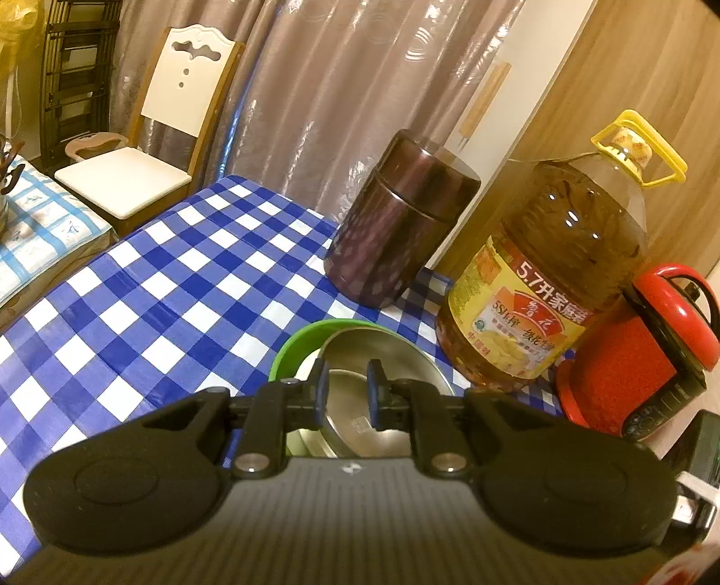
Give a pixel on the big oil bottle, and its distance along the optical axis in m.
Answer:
[554,270], 0.286 m

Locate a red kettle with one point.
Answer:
(639, 351)

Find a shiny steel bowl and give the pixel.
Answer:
(383,360)

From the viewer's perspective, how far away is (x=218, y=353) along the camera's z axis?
0.881 ft

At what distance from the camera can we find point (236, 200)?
453 mm

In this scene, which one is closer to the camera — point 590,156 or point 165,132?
point 590,156

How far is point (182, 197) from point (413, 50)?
1029mm

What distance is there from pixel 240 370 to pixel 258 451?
22.0 cm

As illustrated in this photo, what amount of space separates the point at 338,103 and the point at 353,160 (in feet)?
0.82

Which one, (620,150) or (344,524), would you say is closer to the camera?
(344,524)

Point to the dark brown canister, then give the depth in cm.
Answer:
(401,225), 35.5 cm

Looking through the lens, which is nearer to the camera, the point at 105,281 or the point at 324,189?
the point at 105,281

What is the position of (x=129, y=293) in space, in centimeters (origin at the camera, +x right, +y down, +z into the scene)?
(-20.6, 0.8, 26.3)

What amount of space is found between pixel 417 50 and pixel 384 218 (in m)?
1.06

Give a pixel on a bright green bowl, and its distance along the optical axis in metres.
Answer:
(297, 342), 0.212 metres

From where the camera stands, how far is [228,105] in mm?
1222

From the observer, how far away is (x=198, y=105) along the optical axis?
3.217 ft

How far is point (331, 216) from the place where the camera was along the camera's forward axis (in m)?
1.45

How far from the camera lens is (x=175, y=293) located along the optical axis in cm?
29.1

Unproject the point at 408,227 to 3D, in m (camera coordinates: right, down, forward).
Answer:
(0.062, -0.061, 0.355)

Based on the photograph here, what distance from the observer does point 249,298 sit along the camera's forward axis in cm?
33.3

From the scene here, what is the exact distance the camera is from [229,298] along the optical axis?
321 millimetres

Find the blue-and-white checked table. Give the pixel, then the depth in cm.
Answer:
[180,288], 29.8 cm
